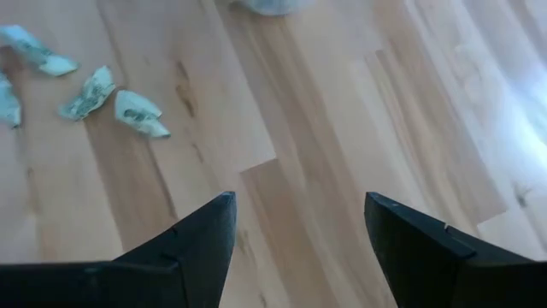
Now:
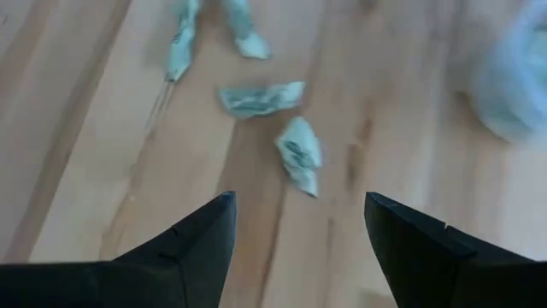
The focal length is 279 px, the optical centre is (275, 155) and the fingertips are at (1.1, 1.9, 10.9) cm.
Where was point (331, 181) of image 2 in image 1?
[176, 117]
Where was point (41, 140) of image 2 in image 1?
out of view
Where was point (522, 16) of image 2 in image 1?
out of view
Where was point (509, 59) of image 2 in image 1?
out of view
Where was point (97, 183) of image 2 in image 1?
[9, 229]
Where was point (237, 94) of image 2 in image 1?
[69, 104]
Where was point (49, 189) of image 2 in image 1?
out of view
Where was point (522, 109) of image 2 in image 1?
out of view
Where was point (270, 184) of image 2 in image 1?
[137, 149]
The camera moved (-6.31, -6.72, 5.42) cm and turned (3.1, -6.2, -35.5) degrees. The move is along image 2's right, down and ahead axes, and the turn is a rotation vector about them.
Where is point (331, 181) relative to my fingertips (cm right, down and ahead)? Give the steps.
Match in image 1: (176, 117)
Lens distortion: small
Corrected for the turn = (176, 117) rotated by (-3.1, 6.2, 35.5) degrees = (242, 93)
Shift in x = 242 - 331 = -89 px
Pixels from centre = 242 - 275 = -33 px
Depth = (focal length × move right - pixels from centre × move ahead) / shift = (279 × (-6.31) - (-33) × 5.42) / (-89) = (-1760.49 - (-178.86)) / (-89) = -1581.63 / (-89) = 17.8 cm
Right of the camera = (x - centre x) × depth / focal length = (331 - 275) × 17.8 / 279 = 3.6 cm
Down from the camera = (y - centre y) × depth / focal length = (181 - 155) × 17.8 / 279 = 1.7 cm
From the fingertips = (right, down, depth) - fingertips = (3.6, 1.7, 17.8) - (1.1, 1.9, 10.9) = (2.5, -0.2, 6.9) cm
Would closing now pinch that exact spot? no
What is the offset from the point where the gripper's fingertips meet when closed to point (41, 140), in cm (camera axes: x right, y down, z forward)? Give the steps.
Match in image 1: out of view, so can't triangulate
Estimated depth ≈ 16.5 cm
Right of the camera ≈ -14.1 cm
Down from the camera ≈ -0.9 cm
From the fingertips = (right, down, depth) - fingertips = (-14.1, -0.9, 16.5) - (1.1, 1.9, 10.9) = (-15.2, -2.8, 5.6) cm
Would closing now pinch that exact spot? no
